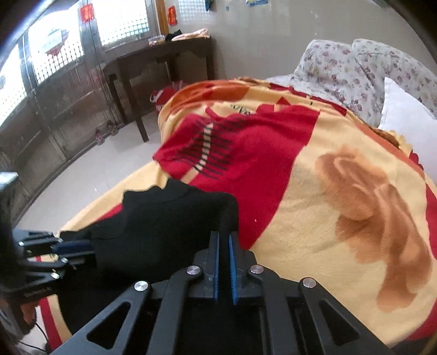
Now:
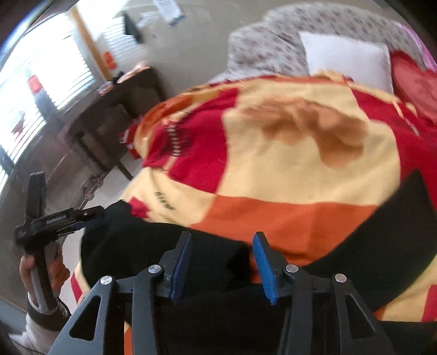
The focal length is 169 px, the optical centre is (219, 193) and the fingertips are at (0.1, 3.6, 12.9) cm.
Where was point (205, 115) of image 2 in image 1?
[265, 135]
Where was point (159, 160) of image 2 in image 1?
[174, 164]
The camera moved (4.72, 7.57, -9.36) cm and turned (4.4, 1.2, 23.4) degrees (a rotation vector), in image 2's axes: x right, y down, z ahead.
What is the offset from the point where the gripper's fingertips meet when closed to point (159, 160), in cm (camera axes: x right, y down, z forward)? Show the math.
In image 1: (174, 164)
Lens distortion: small
Without the rotation = (174, 164) rotated by (-4.4, -1.2, -23.4) degrees = (165, 198)
Shift in y = 198 - 160 = 38 px
Pixels from centre = 198 - 193 = 5 px
Depth = (focal length * move down - pixels from centre * move ahead) / shift = (169 * 7.57 - 5 * (-9.36)) / 38 = (1279.33 - (-46.8)) / 38 = 1326.13 / 38 = 34.9 cm
Right of the camera: about -13.2 cm
Down from the camera: about -7.2 cm
Offset = (right, down, depth) - fingertips = (-13.2, -7.2, 34.9) - (0.1, 3.6, 12.9) = (-13.3, -10.8, 22.0) cm
Is that point where the fingertips would close? no
